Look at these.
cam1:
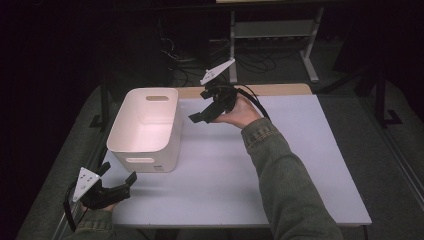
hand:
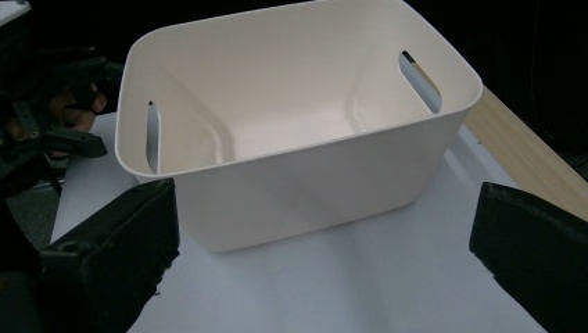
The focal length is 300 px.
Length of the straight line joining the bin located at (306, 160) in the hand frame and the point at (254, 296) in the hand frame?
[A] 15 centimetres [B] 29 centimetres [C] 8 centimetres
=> [A]
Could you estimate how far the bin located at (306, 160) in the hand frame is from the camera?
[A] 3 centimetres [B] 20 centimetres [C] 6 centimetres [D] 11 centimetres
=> [B]
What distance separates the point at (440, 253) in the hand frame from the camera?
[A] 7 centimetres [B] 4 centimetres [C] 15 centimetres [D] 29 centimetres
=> [D]
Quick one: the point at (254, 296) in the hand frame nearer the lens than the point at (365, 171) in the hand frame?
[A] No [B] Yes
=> [A]
